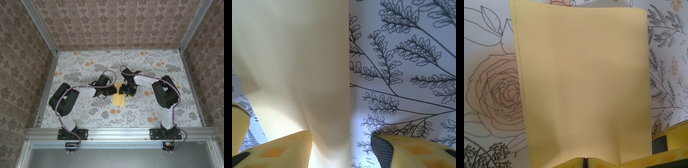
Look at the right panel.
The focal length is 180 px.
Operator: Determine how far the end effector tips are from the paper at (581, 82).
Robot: ~49 millimeters
